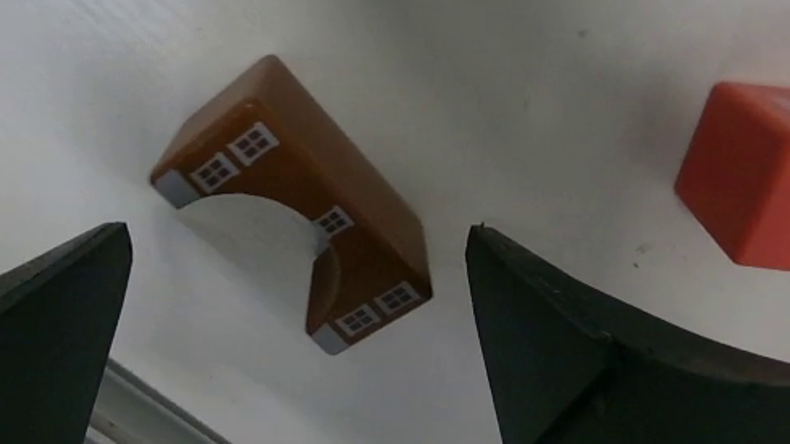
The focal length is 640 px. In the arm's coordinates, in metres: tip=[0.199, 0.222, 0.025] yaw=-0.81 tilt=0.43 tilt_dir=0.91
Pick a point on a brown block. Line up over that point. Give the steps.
Brown block: at (264, 139)
Where the gripper would land: (301, 209)
Error right in the picture ≈ -0.004 m
Error up in the picture ≈ 0.032 m
Picture right, in the arm's axes = (cos(yaw), sin(yaw)) = (cos(-0.81), sin(-0.81)) = (0.689, -0.724)
Picture up, in the arm's axes = (-sin(yaw), cos(yaw)) = (0.724, 0.689)
Move = error right × picture right + error up × picture up = -0.004 × (0.689, -0.724) + 0.032 × (0.724, 0.689) = (0.020, 0.025) m
Target = tip + move = (0.199, 0.222) + (0.020, 0.025) = (0.219, 0.247) m
Distance to move = √(0.020² + 0.025²) = 0.032 m
Lined up before the move (within 0.02 m)? 0.032 ≥ 0.02, so no
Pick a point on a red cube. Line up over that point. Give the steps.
Red cube: at (748, 183)
Where the gripper would land: (301, 209)
Error right in the picture ≈ 0.092 m
Error up in the picture ≈ 0.023 m
Picture right, in the arm's axes = (cos(yaw), sin(yaw)) = (cos(-0.81), sin(-0.81)) = (0.689, -0.724)
Picture up, in the arm's axes = (-sin(yaw), cos(yaw)) = (0.724, 0.689)
Move = error right × picture right + error up × picture up = 0.092 × (0.689, -0.724) + 0.023 × (0.724, 0.689) = (0.080, -0.051) m
Target = tip + move = (0.199, 0.222) + (0.080, -0.051) = (0.279, 0.171) m
Distance to move = √(0.080² + (-0.051)²) = 0.095 m
Lined up before the move (within 0.02 m)? 0.095 ≥ 0.02, so no
